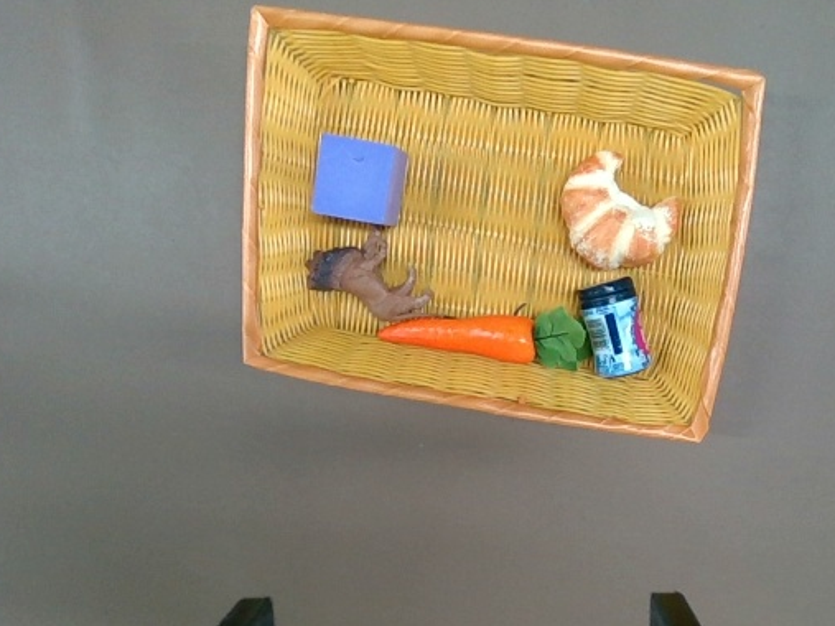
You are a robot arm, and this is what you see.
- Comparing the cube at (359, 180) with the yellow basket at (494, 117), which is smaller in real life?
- The cube
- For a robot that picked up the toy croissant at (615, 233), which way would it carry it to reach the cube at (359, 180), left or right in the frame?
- Left
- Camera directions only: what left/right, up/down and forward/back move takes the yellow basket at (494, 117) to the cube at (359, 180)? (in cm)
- 10.7 centimetres to the left, 6.5 centimetres down, 3.8 centimetres back
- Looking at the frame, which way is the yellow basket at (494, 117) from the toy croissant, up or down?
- Up
